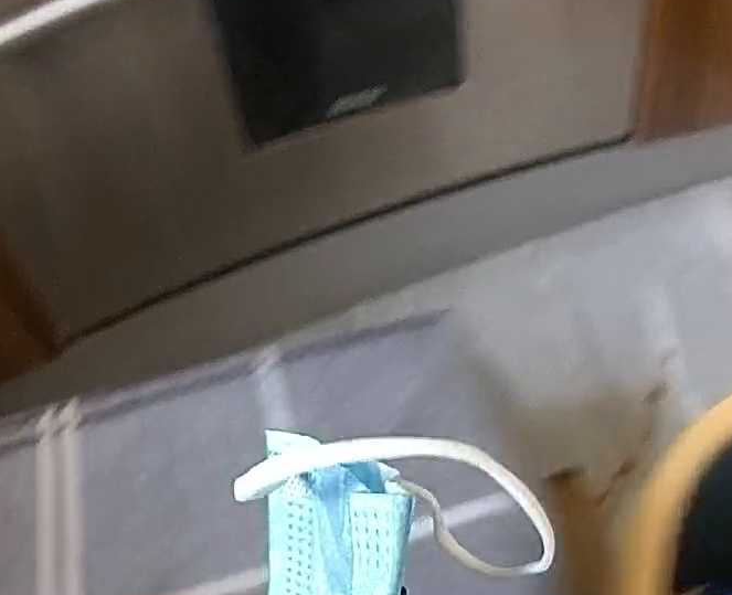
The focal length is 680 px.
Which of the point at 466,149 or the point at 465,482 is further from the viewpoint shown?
the point at 466,149

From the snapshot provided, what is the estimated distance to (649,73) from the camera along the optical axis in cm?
62.7

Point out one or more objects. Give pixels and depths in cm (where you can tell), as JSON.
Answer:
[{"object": "soft pleated cloth face mask", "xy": [332, 583]}, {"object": "brushed steel oven", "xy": [261, 53], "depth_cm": 47.7}]

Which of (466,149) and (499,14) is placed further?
(466,149)

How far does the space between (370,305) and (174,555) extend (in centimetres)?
43.8

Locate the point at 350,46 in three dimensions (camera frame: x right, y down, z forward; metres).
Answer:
(-0.012, -0.196, 0.502)

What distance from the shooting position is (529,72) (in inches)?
22.91

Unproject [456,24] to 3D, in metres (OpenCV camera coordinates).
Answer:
(0.071, -0.226, 0.523)

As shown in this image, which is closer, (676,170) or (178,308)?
(178,308)

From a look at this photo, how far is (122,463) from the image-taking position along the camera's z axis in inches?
12.86

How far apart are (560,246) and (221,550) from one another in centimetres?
55.6

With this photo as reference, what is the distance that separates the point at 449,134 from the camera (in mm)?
598

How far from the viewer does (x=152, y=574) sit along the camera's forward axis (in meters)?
0.28

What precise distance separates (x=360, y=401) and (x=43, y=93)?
12.23 inches

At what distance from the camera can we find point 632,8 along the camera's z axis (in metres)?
0.57

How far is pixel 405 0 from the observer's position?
491 millimetres

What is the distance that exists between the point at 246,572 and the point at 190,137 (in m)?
0.34

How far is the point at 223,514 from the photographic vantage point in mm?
299
